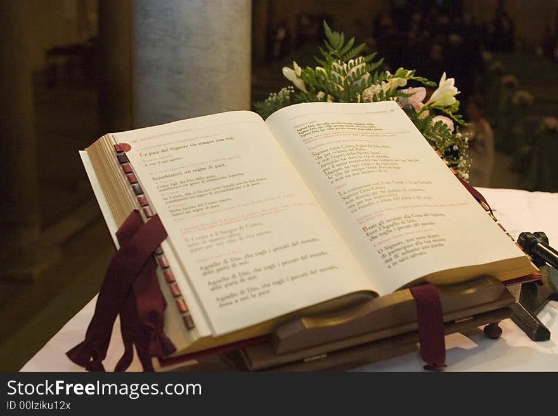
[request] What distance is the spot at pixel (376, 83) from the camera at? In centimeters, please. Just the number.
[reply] 150.5
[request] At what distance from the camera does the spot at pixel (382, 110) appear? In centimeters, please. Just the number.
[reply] 132.7
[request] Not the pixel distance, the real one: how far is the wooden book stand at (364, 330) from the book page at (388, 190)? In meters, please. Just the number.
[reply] 0.172
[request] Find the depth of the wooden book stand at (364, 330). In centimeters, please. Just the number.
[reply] 110.4
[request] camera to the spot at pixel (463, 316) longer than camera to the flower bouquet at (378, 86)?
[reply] no
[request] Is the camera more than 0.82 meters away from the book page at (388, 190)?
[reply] yes
